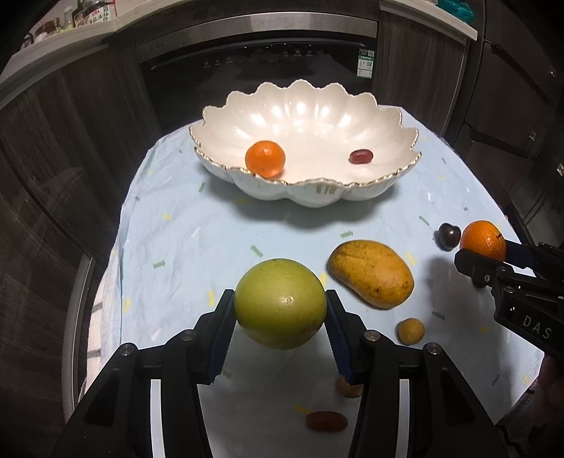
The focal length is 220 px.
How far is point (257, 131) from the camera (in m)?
0.30
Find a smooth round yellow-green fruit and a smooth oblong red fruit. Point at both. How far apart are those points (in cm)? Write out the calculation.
Smooth round yellow-green fruit: at (279, 302), depth ~ 9.3 cm
Smooth oblong red fruit: at (330, 422), depth ~ 10.5 cm
Gap in the image plane ~ 10.2 cm
Depth gap = 10.5 - 9.3 = 1.2 cm
Straight-line distance = sqrt(gap in the image plane**2 + depth gap**2) = sqrt(10.2**2 + 1.2**2) = 10.3 cm
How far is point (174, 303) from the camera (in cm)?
17.4
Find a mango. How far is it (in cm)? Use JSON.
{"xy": [367, 266], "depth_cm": 15.5}
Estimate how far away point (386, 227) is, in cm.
21.0
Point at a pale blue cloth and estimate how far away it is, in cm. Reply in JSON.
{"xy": [189, 231], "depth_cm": 21.8}
